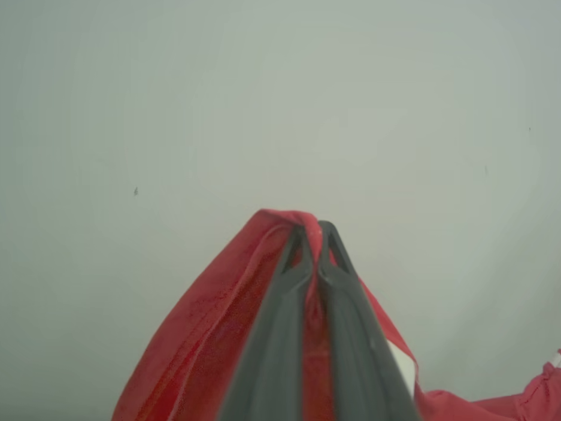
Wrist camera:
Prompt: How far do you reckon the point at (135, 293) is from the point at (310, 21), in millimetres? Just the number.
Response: 359

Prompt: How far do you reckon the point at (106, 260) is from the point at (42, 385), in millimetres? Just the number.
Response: 174

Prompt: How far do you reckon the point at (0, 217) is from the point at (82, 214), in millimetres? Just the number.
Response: 68

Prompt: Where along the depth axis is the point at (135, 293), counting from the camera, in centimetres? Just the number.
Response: 33.8

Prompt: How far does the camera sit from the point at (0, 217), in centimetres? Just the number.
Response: 27.5

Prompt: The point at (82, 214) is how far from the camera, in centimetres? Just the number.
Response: 29.9

